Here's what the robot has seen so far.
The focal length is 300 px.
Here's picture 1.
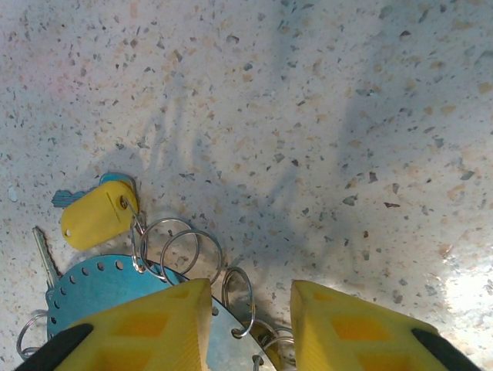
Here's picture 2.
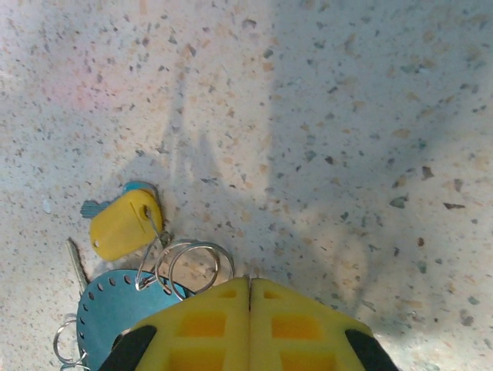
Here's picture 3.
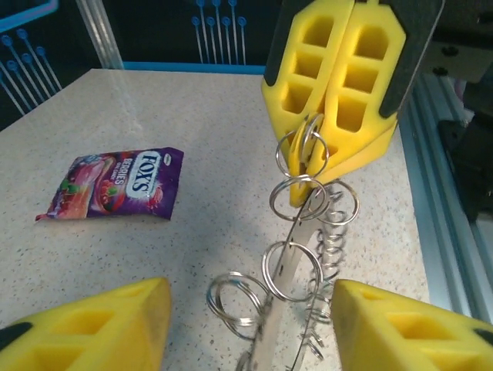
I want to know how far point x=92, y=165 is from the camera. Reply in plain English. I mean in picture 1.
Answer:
Somewhere near 13.3 centimeters.
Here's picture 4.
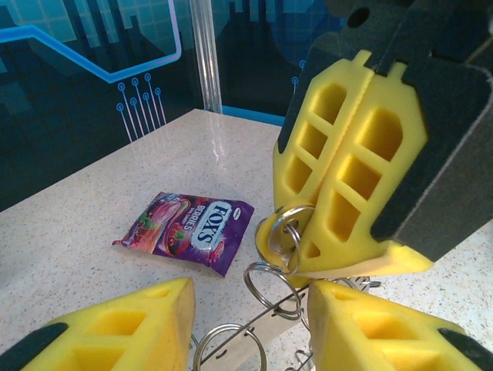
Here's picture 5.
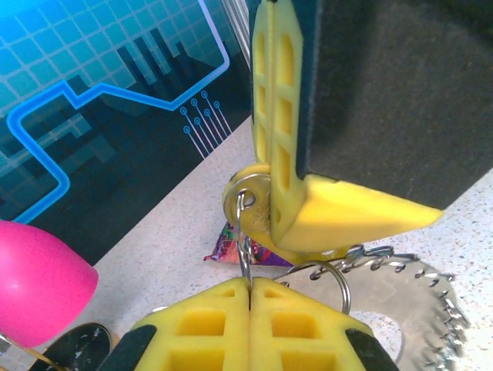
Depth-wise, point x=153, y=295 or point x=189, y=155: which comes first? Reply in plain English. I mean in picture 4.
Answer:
Closer: point x=153, y=295
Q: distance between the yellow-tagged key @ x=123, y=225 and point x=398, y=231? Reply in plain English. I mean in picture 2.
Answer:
The distance is about 10.3 centimeters.
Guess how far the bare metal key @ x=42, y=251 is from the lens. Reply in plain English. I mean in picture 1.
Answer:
About 15.6 centimeters.
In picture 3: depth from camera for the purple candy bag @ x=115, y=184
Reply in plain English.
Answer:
About 37.9 centimeters from the camera.
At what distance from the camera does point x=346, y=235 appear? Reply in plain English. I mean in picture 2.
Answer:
Around 8.7 centimeters.
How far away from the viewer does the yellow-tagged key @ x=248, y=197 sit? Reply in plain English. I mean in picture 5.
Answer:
I'd estimate 8.2 centimeters.
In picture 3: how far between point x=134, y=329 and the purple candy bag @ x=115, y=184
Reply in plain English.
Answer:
Straight line: 34.2 centimeters.
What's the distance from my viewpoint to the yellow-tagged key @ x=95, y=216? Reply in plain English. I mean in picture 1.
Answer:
The camera is 13.0 centimeters from the yellow-tagged key @ x=95, y=216.
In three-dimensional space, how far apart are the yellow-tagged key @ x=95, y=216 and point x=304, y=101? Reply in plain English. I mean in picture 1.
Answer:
About 10.0 centimeters.
